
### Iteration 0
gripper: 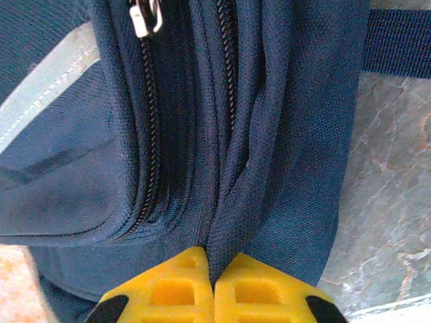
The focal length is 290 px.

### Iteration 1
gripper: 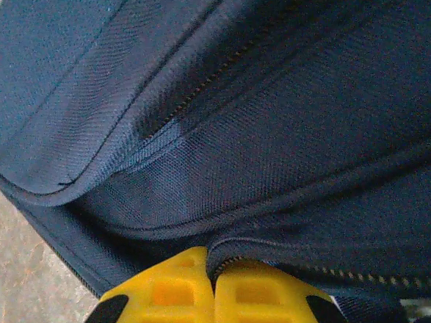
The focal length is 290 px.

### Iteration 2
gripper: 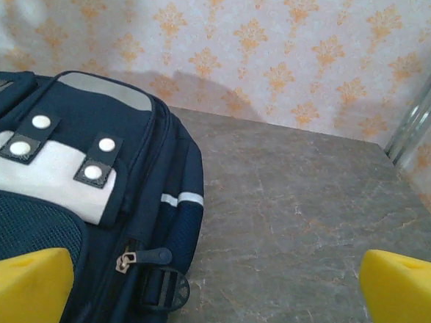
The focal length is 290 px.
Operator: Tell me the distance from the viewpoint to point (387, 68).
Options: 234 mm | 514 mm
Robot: 514 mm
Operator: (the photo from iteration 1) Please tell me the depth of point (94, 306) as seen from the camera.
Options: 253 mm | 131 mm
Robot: 253 mm
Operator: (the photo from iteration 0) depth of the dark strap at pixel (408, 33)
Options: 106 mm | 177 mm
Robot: 106 mm
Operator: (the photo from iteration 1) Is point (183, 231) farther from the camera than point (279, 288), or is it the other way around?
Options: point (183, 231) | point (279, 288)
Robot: point (183, 231)
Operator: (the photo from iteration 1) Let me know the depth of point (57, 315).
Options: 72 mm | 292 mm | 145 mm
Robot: 292 mm
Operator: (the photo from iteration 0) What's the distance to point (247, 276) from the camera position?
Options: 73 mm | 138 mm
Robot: 73 mm
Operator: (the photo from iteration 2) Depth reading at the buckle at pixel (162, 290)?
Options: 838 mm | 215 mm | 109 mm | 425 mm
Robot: 215 mm
